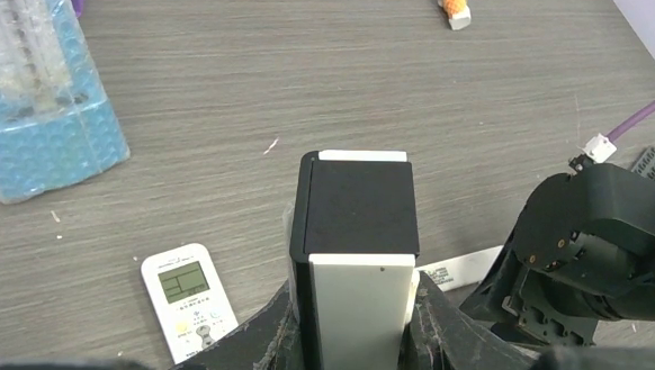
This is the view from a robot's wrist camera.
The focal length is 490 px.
### Estimate how far from the lens the white bar located at (358, 217) is. Answer in inches.
3.4 in

### Guess how far the surface at (373, 222) is from the lens. Answer in inches.
3.4 in

### Would you say the surface at (297, 120) is behind the surface at (351, 355), depth-wise, from the camera's view?
Yes

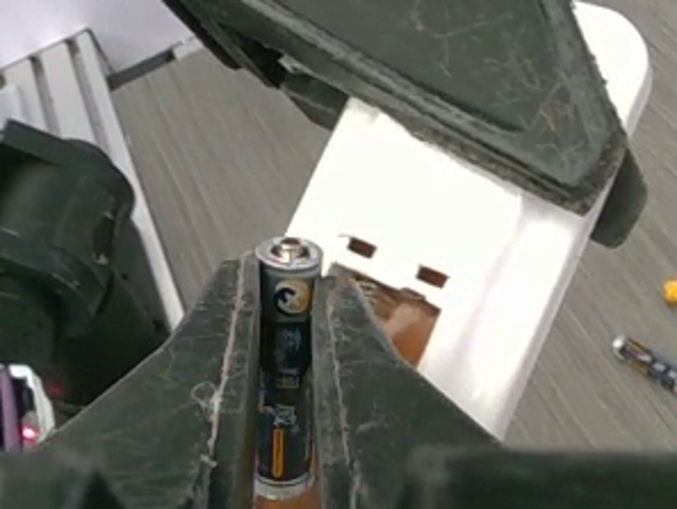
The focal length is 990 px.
### Estimate how far from the lens the dark battery located at (283, 361) is. Answer in inches.
5.3 in

### Guess how far the surface at (541, 236) is from the lens. Answer in inches.
6.4 in

### Would you say the surface at (598, 275) is behind the surface at (422, 357), depth-wise, from the camera's view?
Yes

